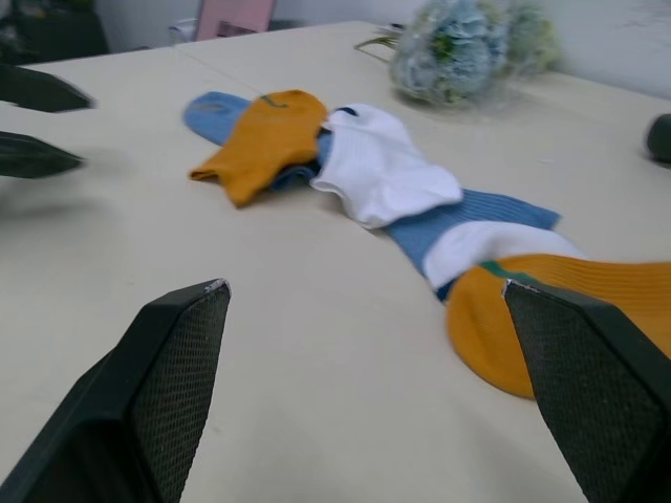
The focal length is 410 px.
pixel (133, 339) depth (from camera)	6.7 cm.
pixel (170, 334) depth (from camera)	6.8 cm.
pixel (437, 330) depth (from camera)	20.0 cm.
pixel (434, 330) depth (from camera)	20.0 cm.
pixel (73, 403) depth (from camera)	5.7 cm.
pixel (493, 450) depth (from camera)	15.0 cm.
